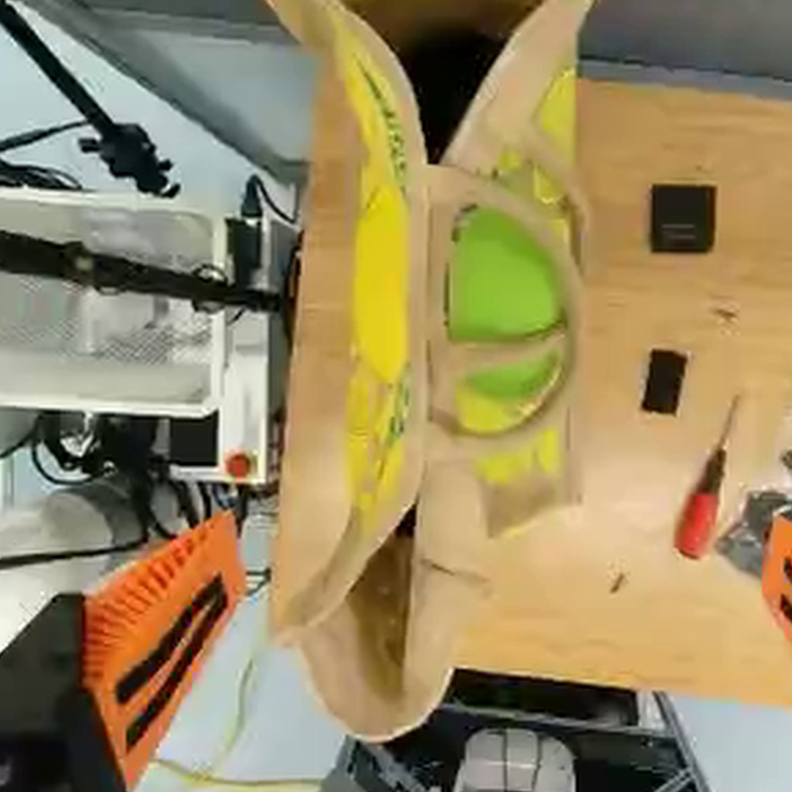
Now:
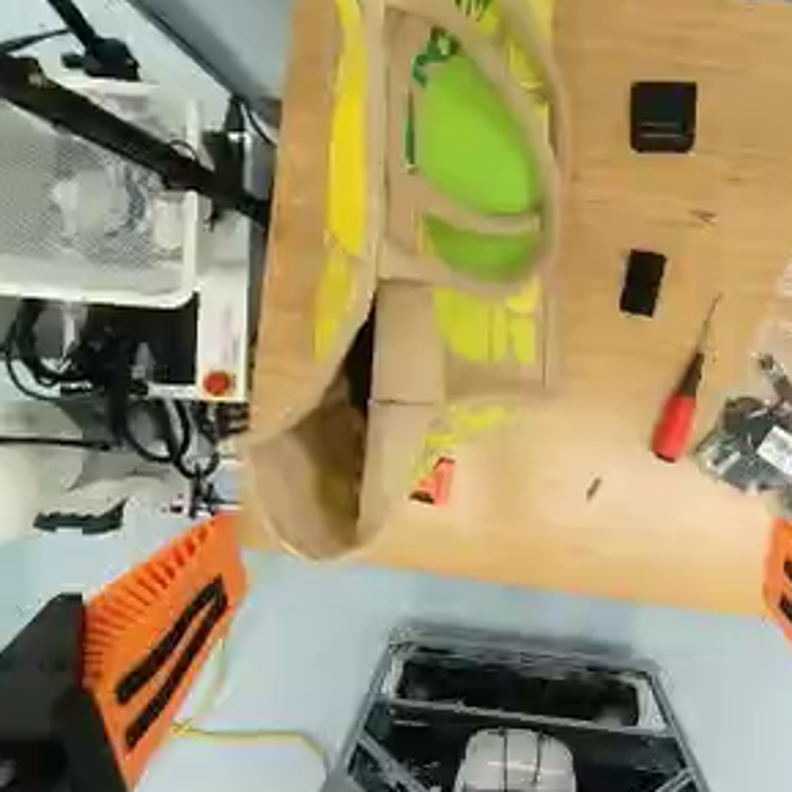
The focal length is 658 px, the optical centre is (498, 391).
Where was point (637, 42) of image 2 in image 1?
[656, 146]
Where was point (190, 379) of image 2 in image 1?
[212, 462]
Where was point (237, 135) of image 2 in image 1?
[254, 220]
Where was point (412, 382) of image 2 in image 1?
[453, 550]
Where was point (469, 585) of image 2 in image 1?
hidden
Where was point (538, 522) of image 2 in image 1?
[564, 617]
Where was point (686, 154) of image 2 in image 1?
[706, 255]
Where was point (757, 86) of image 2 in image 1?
[776, 187]
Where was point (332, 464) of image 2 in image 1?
[372, 606]
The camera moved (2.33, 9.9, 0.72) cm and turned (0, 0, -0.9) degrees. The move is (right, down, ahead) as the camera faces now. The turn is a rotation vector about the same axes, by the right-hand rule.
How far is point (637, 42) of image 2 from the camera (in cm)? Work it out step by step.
In image 1: (656, 146)
Lens distortion: small
With the camera's turn undone = (656, 146) rotated by (0, 0, 0.9) degrees = (660, 149)
Disparity in y = 149 - 42 = 107 px
Pixels from centre = 149 - 391 = -242 px
Depth = (focal length * move down - pixels from centre * move ahead) / disparity = (658 * 9.9 - (-242) * 0.72) / 107 = (6514.2 - (-174.24)) / 107 = 6688.44 / 107 = 62.5 cm
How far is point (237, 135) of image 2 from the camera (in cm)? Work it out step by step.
In image 1: (254, 220)
Lens distortion: small
With the camera's turn undone = (254, 220) rotated by (0, 0, 0.9) degrees = (257, 216)
Disparity in y = 216 - 135 = 81 px
Pixels from centre = 216 - 391 = -175 px
Depth = (focal length * move down - pixels from centre * move ahead) / disparity = (658 * 9.9 - (-175) * 0.72) / 81 = (6514.2 - (-126)) / 81 = 6640.2 / 81 = 82.0 cm
